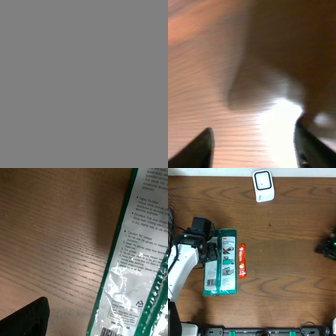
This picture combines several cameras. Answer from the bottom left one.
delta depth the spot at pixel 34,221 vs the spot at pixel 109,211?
0.9 inches
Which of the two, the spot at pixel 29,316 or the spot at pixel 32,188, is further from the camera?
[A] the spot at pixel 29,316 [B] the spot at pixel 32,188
B
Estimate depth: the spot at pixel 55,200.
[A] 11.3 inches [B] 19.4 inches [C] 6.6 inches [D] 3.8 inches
C
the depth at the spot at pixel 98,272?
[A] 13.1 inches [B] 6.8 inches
B
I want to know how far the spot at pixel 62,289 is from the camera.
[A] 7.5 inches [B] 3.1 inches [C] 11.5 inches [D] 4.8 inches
A
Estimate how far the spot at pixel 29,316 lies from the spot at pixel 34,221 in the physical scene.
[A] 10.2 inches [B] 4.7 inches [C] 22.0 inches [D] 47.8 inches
B
